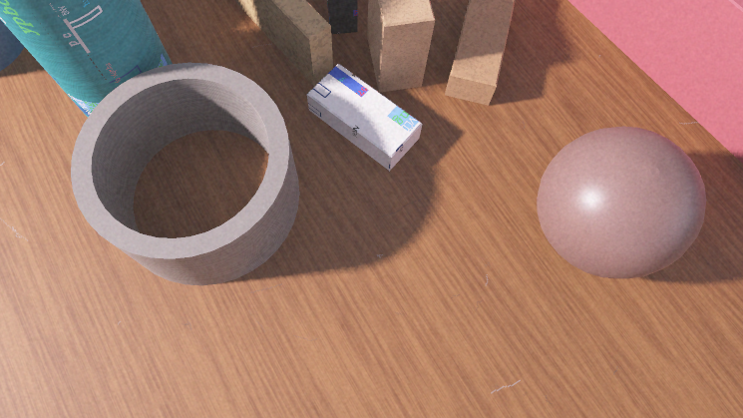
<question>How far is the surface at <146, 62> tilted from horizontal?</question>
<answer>90°</answer>
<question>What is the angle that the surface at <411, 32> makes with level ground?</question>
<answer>90°</answer>
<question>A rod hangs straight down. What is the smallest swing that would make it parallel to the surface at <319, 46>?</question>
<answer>0°</answer>
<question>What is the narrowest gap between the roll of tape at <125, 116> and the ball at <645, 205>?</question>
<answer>0.11 meters</answer>
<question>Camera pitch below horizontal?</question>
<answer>69°</answer>
